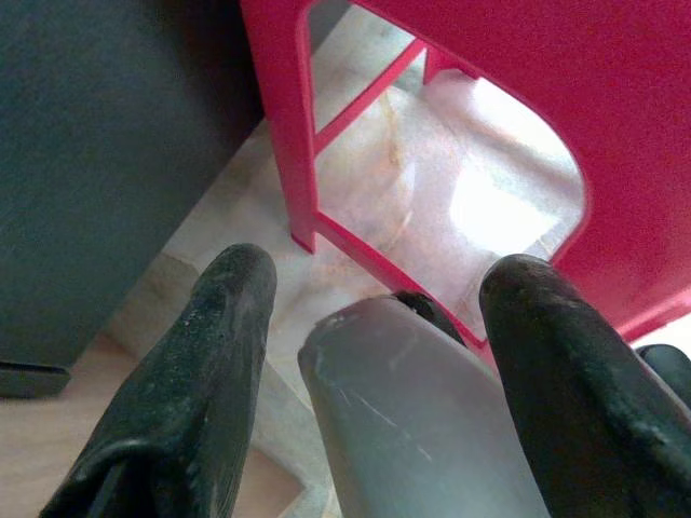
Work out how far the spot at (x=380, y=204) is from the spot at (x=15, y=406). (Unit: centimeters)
46.7

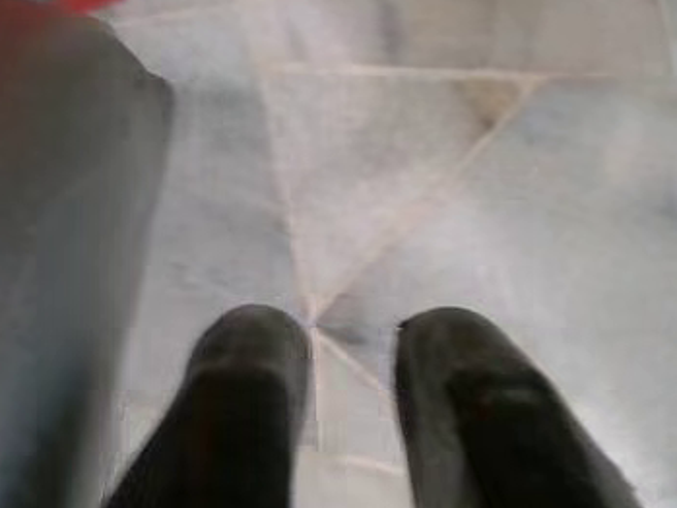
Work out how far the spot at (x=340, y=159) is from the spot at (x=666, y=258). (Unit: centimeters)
26.1

